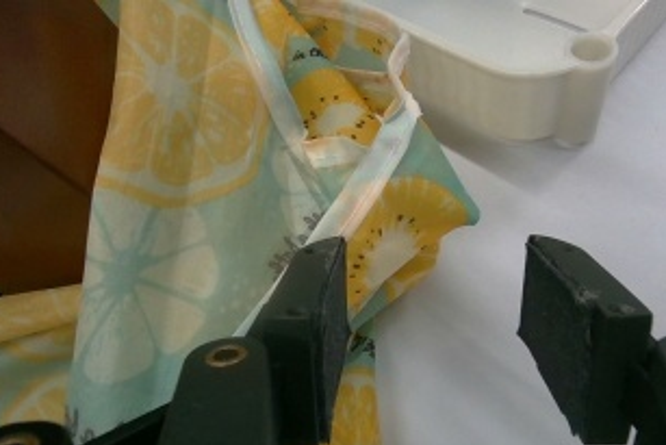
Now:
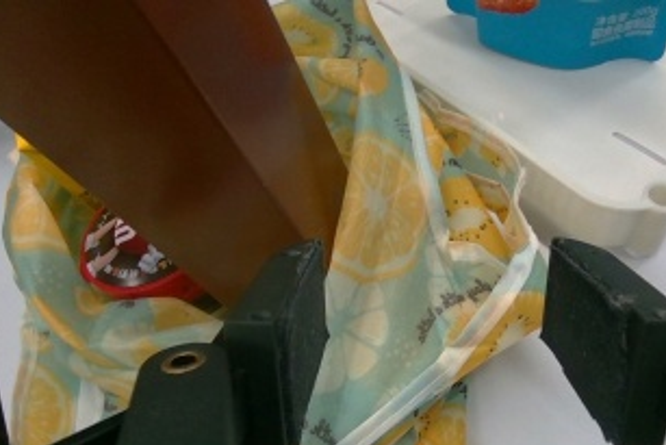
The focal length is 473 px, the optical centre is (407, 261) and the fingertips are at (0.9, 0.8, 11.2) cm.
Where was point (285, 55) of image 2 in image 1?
out of view
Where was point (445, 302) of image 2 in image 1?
[312, 226]
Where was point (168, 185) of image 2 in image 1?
out of view
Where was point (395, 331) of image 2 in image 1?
[230, 273]
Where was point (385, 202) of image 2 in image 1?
[186, 86]
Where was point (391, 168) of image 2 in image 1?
[192, 36]
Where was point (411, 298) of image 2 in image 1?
[252, 224]
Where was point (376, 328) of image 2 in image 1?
[199, 274]
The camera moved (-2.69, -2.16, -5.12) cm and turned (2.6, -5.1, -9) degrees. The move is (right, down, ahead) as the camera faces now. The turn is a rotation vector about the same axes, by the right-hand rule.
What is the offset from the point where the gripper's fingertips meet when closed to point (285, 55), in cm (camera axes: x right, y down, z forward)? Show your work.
Match in image 1: out of view, so can't triangulate
Depth ≈ 13.9 cm
Right of the camera = (x - centre x) × depth / focal length = (285 - 407) × 13.9 / 473 = -3.6 cm
Down from the camera = (y - centre y) × depth / focal length = (55 - 261) × 13.9 / 473 = -6.1 cm
Offset = (right, down, depth) - fingertips = (-3.6, -6.1, 13.9) - (0.9, 0.8, 11.2) = (-4.5, -6.9, 2.7) cm
Would the fingertips close on that exact spot? no
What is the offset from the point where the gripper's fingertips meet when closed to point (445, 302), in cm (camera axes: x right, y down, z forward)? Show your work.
Match in image 1: (312, 226)
Lens distortion: small
With the camera's turn undone = (312, 226) rotated by (-2.6, 5.1, 9) degrees = (360, 237)
Shift in x = 360 - 445 = -85 px
Pixels from centre = 360 - 407 = -47 px
Depth = (focal length × move right - pixels from centre × move ahead) / shift = (473 × (-2.69) - (-47) × (-5.12)) / (-85) = (-1272.37 - 240.64) / (-85) = -1513.01 / (-85) = 17.8 cm
Right of the camera = (x - centre x) × depth / focal length = (445 - 407) × 17.8 / 473 = 1.4 cm
Down from the camera = (y - centre y) × depth / focal length = (302 - 261) × 17.8 / 473 = 1.5 cm
Offset = (right, down, depth) - fingertips = (1.4, 1.5, 17.8) - (0.9, 0.8, 11.2) = (0.5, 0.7, 6.6) cm
Would the fingertips close on that exact spot? no
